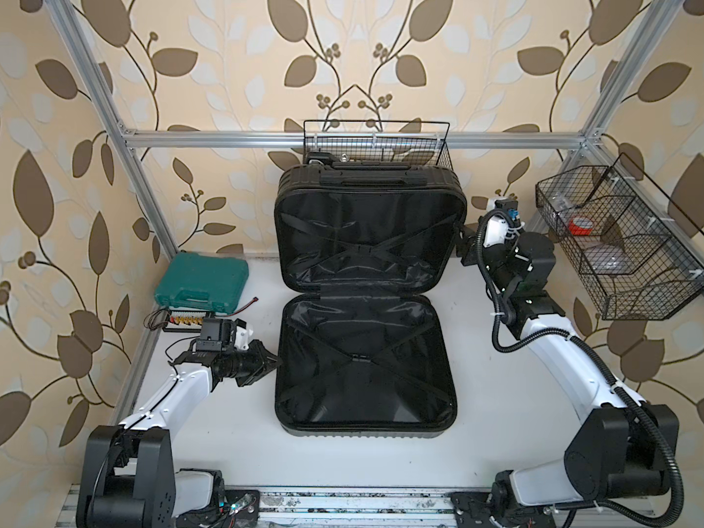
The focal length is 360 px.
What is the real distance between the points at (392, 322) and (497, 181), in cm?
51.5
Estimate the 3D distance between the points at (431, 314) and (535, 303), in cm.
38.0
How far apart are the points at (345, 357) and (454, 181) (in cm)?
47.0
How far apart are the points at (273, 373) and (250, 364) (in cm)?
9.4
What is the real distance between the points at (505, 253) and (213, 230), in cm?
89.1
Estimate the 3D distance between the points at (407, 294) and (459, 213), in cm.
30.3
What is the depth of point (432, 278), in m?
0.987
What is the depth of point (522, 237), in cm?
61.0
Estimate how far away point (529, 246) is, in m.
0.599
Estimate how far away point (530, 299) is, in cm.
61.4
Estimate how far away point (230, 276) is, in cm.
112.1
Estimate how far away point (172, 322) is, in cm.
105.2
